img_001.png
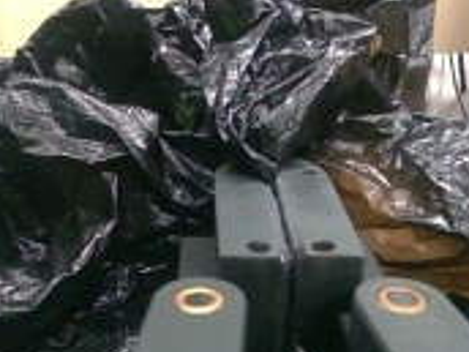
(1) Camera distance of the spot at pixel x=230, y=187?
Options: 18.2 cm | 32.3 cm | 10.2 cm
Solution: 10.2 cm
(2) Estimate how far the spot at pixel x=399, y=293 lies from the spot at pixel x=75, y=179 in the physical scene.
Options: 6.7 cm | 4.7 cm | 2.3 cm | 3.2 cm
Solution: 6.7 cm
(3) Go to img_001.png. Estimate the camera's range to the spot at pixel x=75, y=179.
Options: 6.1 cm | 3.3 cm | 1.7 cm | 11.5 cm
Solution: 11.5 cm
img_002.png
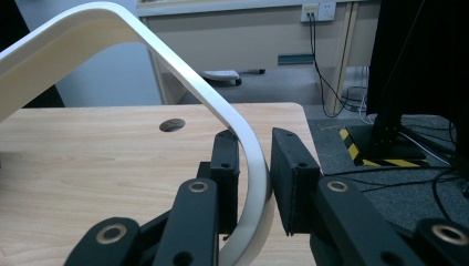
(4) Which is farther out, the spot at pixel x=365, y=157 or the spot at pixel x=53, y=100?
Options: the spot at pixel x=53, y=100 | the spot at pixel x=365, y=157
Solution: the spot at pixel x=53, y=100
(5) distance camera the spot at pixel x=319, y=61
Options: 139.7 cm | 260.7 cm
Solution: 139.7 cm
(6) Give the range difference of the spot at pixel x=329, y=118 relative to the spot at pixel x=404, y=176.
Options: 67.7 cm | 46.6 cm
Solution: 46.6 cm
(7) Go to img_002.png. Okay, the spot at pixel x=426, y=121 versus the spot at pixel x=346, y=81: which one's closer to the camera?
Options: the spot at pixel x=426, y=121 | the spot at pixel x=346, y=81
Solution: the spot at pixel x=426, y=121
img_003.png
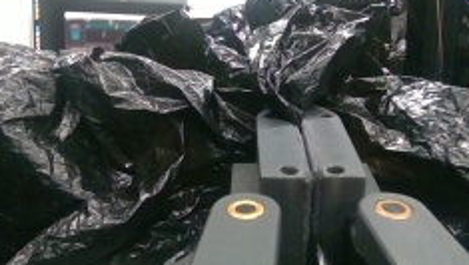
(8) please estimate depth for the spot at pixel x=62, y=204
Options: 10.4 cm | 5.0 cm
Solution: 10.4 cm
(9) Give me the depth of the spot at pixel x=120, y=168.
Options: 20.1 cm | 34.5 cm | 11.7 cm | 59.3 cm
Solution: 11.7 cm
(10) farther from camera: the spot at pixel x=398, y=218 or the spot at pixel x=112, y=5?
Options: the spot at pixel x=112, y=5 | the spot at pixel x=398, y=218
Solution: the spot at pixel x=112, y=5
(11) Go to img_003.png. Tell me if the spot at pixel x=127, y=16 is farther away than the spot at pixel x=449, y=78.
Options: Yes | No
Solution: Yes
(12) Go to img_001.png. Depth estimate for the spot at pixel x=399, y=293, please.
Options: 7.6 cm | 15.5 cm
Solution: 7.6 cm
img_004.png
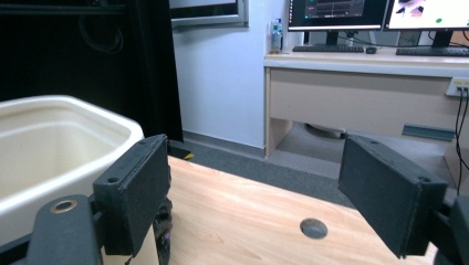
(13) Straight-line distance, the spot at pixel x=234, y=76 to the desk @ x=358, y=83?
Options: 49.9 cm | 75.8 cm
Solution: 75.8 cm
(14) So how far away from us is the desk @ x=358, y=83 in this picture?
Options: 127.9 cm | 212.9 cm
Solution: 127.9 cm
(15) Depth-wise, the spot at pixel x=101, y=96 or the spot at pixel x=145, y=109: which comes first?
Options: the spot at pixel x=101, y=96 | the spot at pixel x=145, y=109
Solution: the spot at pixel x=101, y=96
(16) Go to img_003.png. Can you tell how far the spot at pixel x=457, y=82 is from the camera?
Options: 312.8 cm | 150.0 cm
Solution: 150.0 cm
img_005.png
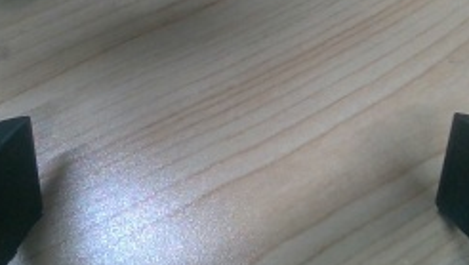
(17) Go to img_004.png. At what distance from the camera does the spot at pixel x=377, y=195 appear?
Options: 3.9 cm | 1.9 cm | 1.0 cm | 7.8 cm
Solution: 7.8 cm
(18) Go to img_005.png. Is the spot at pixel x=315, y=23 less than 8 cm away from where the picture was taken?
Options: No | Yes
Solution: No
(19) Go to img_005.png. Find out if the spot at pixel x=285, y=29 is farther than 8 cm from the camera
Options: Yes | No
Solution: Yes
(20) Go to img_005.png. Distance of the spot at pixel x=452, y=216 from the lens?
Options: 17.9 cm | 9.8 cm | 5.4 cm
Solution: 9.8 cm
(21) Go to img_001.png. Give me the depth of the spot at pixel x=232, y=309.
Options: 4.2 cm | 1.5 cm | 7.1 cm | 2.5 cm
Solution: 7.1 cm
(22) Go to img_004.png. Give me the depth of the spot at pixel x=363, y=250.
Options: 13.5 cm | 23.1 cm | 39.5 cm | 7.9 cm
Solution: 39.5 cm
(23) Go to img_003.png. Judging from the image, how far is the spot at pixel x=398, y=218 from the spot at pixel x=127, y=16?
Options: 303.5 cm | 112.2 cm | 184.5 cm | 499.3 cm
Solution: 184.5 cm
